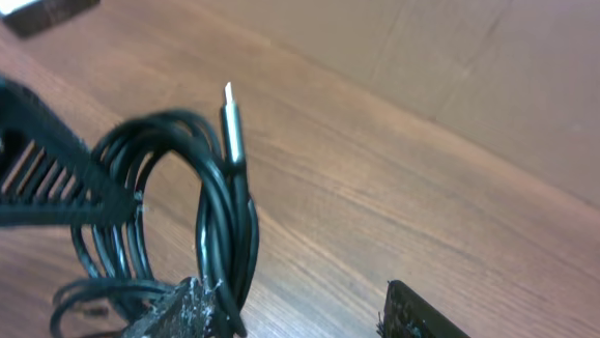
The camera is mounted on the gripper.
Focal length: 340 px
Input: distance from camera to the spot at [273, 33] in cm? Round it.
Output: 74
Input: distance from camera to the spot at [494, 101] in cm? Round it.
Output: 58
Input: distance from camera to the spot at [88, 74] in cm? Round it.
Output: 56
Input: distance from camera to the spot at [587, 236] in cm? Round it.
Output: 52
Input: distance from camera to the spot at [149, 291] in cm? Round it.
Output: 17
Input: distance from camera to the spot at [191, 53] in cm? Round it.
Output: 66
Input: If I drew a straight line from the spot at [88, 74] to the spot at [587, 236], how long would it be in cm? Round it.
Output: 85
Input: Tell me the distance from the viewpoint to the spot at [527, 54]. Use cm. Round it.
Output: 51
